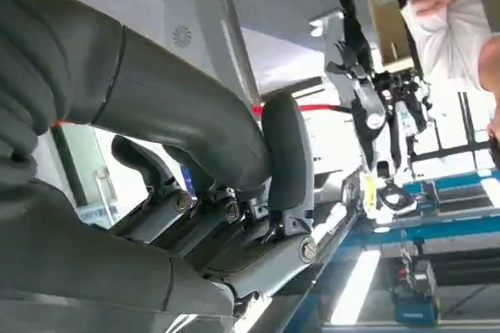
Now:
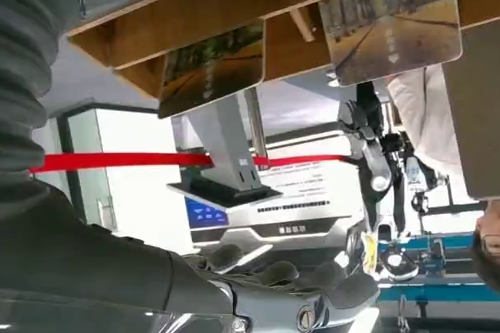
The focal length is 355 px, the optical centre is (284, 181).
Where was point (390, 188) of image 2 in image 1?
[385, 126]
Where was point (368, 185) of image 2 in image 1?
[363, 124]
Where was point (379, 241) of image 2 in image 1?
[378, 179]
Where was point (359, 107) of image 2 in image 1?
[348, 47]
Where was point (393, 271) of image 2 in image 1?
[393, 207]
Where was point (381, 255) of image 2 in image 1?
[380, 192]
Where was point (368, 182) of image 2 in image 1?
[362, 121]
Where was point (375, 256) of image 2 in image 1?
[374, 195]
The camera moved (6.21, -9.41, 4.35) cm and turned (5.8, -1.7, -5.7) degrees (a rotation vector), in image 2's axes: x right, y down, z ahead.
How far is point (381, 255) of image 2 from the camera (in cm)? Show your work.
In image 1: (380, 192)
Lens distortion: small
Corrected for the turn = (380, 192) rotated by (-5.8, 1.7, 5.7) degrees = (389, 239)
Shift in y = 239 - 255 = -16 px
Pixels from centre = 239 - 181 = 58 px
Depth = (focal length * move down - pixels from centre * move ahead) / shift = (355 * (-9.41) - 58 * 4.35) / (-16) = (-3340.55 - 252.3) / (-16) = -3592.85 / (-16) = 224.6 cm
